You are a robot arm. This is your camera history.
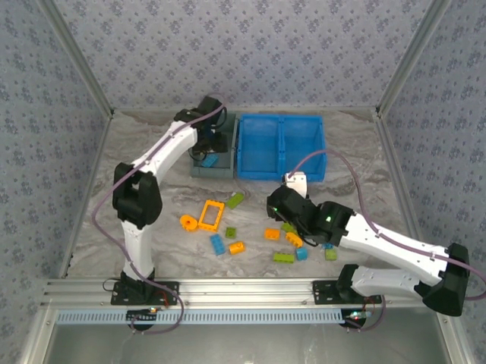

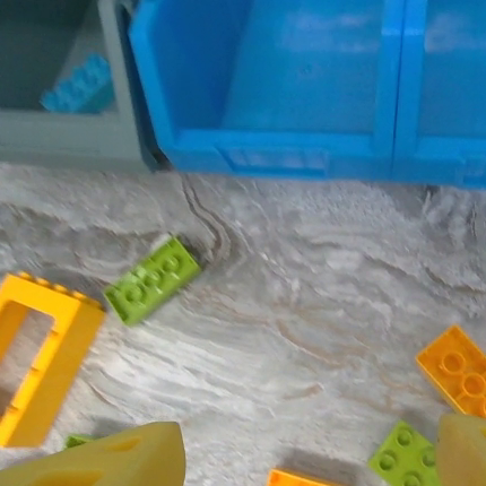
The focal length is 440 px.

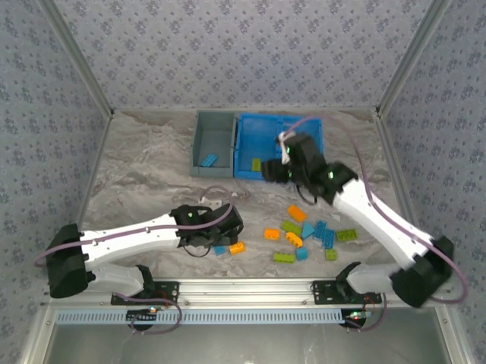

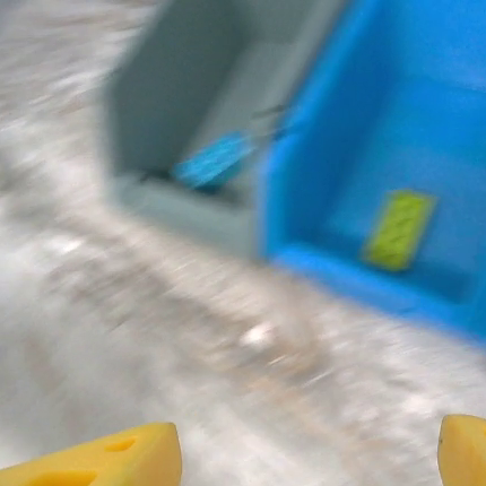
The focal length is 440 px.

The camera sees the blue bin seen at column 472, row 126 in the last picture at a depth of 372mm.
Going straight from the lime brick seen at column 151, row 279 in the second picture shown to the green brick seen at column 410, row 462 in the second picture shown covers 204mm.
